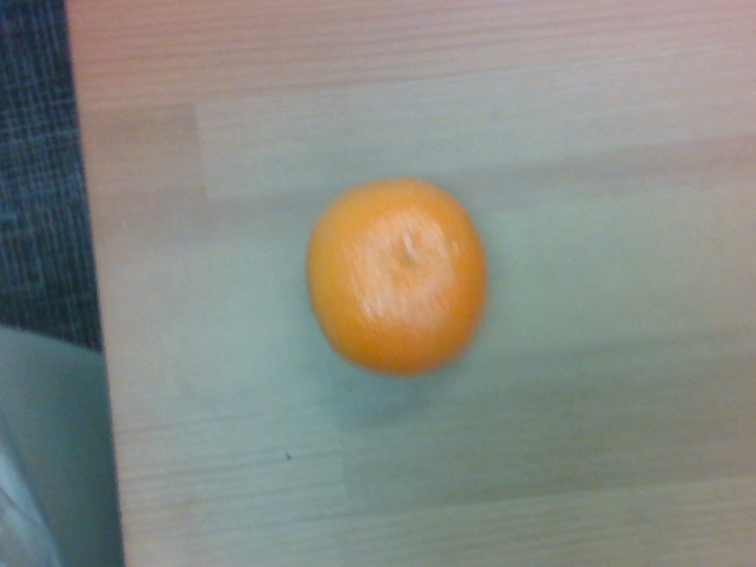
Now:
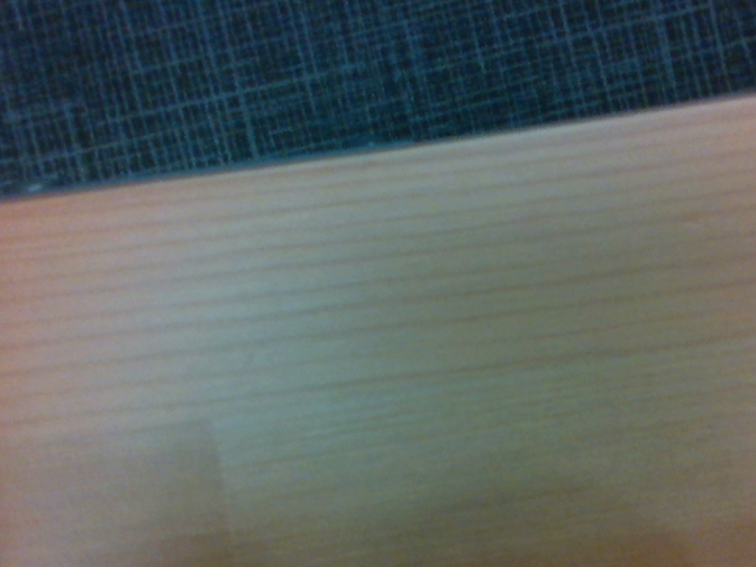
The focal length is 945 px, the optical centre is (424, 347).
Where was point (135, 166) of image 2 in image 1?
hidden
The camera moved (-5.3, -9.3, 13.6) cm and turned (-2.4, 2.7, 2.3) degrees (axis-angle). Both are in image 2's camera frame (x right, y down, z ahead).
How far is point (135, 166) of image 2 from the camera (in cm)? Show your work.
Same point in image 1: hidden, so can't triangulate
Depth ≈ 51.8 cm
